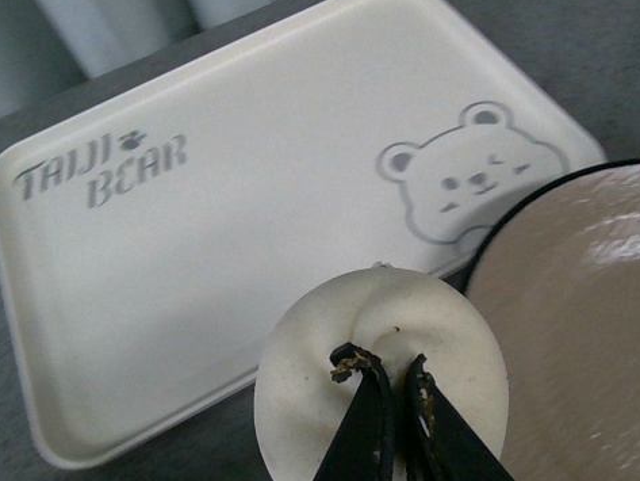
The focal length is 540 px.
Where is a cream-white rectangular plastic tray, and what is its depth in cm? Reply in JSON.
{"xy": [363, 132], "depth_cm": 39.6}
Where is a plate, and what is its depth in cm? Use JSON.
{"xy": [621, 286], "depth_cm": 27.9}
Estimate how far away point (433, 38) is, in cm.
43.4
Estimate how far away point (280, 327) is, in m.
0.117
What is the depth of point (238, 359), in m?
0.305
